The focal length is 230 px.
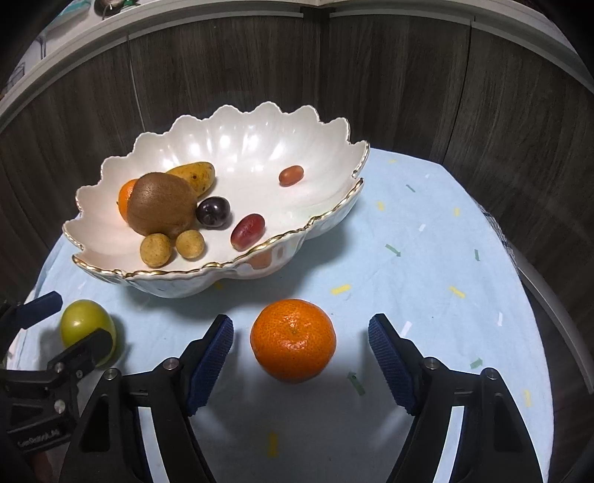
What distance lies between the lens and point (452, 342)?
0.410 feet

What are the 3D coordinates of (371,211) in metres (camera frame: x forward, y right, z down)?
(0.213, 0.069, -0.044)

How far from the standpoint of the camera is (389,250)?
18.0 centimetres

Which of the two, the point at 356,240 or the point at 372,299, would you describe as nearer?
the point at 372,299

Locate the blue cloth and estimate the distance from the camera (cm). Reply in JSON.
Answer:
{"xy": [427, 260], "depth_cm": 17.3}

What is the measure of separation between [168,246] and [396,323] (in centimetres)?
17.2

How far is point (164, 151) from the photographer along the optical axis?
0.236 meters

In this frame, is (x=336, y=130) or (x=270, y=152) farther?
(x=270, y=152)

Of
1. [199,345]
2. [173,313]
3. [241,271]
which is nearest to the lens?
[199,345]

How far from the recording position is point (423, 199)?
229 millimetres

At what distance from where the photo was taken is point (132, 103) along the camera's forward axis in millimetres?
285

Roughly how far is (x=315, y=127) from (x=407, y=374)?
24.4 cm

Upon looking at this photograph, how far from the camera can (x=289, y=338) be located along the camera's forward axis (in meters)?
0.104

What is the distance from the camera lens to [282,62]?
39.2 centimetres

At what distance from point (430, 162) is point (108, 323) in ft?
1.407

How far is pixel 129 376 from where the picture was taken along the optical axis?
0.063 meters

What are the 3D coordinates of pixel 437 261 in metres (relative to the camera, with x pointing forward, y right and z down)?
(0.172, 0.118, 0.004)

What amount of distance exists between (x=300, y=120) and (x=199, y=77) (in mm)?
310
